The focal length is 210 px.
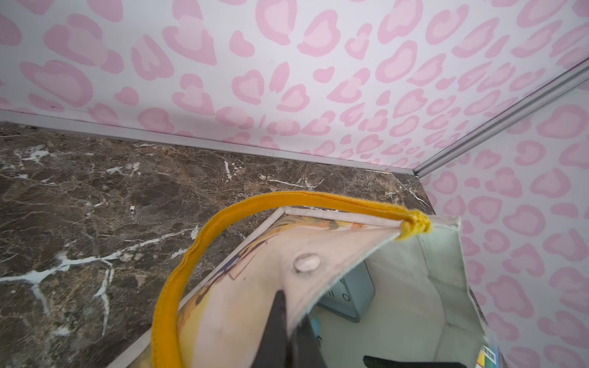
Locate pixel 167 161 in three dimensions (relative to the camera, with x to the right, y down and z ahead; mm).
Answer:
(-227, -37, 360)

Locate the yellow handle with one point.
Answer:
(204,243)

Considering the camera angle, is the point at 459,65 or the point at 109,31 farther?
the point at 459,65

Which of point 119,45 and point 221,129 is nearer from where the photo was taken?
point 119,45

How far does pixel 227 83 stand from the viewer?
0.34 metres

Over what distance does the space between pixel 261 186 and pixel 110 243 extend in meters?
0.25

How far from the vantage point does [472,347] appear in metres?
0.18

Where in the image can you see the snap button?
(306, 262)

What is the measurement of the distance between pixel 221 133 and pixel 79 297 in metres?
0.32

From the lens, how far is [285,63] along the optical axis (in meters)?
0.33

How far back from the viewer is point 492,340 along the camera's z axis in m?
0.50

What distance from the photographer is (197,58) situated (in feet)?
0.98

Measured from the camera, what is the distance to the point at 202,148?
40.2 cm

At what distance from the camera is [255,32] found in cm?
28.7

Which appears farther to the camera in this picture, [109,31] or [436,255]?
[109,31]

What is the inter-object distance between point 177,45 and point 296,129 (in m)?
0.26

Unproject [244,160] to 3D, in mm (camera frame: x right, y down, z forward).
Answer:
(-106, -47, 433)

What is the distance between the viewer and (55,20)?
0.23 meters

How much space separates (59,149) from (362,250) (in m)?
0.44
